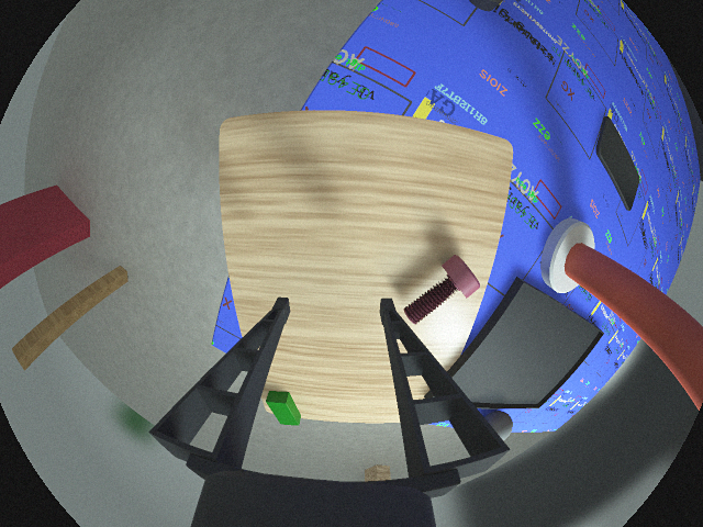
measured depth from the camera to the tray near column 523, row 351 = 25.8 cm
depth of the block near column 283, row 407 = 27.7 cm
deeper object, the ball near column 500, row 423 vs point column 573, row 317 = the ball near column 500, row 423
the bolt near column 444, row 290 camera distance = 19.3 cm
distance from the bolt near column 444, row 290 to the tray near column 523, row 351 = 20.6 cm
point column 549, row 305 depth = 22.7 cm
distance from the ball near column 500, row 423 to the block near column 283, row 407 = 35.7 cm
